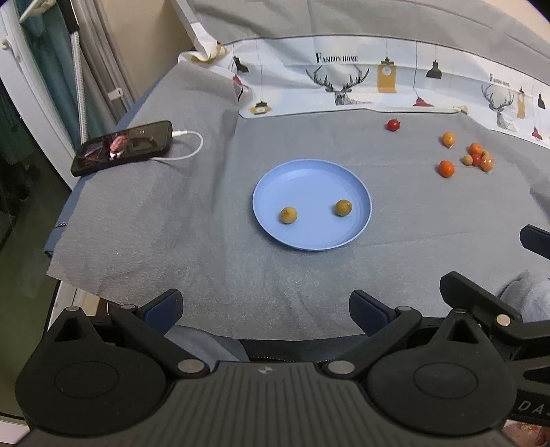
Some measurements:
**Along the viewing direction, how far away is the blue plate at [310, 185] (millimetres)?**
Somewhere near 454 millimetres.

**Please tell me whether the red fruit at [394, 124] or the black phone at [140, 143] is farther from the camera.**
The red fruit, I'd say.

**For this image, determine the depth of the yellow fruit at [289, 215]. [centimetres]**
It's 40.0 centimetres away.

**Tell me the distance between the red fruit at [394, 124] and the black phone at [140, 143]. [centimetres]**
54.7 centimetres

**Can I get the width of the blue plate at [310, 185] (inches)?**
The blue plate at [310, 185]: about 7.8 inches.

